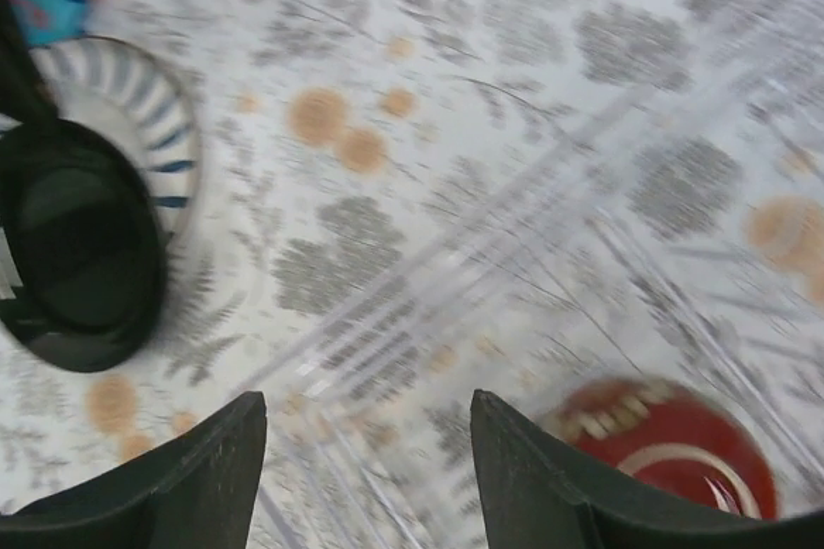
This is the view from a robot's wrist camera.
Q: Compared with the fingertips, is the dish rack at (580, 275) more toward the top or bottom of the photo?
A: The dish rack at (580, 275) is nearer the top of the photo than the fingertips.
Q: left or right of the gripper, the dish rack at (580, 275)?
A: Hmm, right.
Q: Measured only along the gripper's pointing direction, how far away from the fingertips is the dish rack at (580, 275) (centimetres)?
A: The dish rack at (580, 275): 15.3 cm.
